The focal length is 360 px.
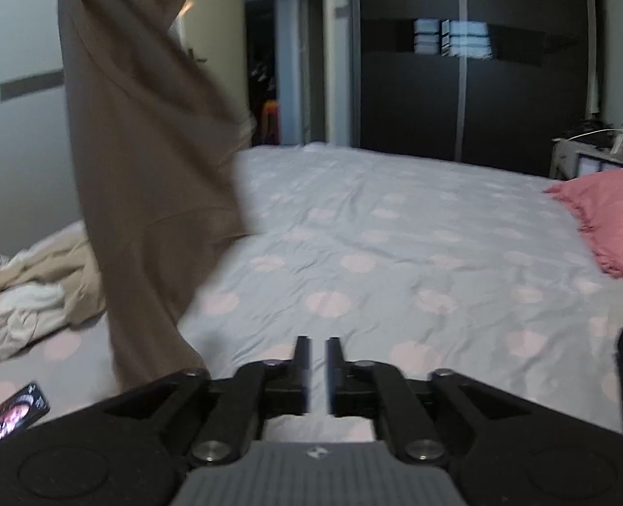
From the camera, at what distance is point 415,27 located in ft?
6.74

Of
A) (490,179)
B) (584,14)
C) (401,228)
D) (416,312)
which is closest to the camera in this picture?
(416,312)

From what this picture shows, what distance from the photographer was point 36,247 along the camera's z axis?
82.9 centimetres

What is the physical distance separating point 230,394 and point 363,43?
8.789 ft

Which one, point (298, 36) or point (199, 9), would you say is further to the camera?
point (298, 36)

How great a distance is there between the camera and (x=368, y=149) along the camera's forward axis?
2583 millimetres

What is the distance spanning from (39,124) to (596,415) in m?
2.18

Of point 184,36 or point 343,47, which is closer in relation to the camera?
point 184,36

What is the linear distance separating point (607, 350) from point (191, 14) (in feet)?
8.55

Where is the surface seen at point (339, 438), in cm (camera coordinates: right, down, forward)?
(3.0, 20.5, 36.4)

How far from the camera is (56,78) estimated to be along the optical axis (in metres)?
1.34

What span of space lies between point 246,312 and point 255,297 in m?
0.04

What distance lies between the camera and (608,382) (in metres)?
0.38

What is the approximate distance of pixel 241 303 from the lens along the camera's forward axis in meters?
0.60

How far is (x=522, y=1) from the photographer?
1.64m

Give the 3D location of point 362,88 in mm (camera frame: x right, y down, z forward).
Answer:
(361, -1185, 2402)

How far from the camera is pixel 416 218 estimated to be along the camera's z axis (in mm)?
922
